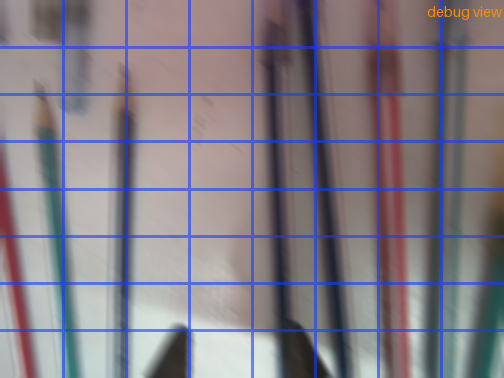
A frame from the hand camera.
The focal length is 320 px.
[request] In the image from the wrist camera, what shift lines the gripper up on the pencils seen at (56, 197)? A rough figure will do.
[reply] Left 8 centimeters and up 1 centimeter.
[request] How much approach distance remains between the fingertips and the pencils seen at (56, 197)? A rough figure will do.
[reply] 6 centimeters.
